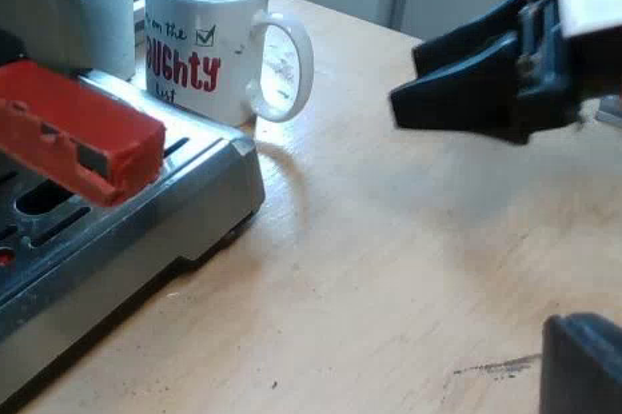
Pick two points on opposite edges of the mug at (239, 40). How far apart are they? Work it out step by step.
True size: about 10.6 cm
Edges: (146, 40), (308, 40)
Size in the image = 308 - 146 = 162 px
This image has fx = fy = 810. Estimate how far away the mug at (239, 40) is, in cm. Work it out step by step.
Distance from the camera = focal length * true size / size in the image = 810 * 10.6 / 162 = 53.0 cm
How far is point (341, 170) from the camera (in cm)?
52.6
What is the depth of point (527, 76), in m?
0.39
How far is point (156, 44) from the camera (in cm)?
52.3
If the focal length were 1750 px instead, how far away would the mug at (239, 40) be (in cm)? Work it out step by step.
Distance from the camera = focal length * true size / size in the image = 1750 * 10.6 / 162 = 114.5 cm
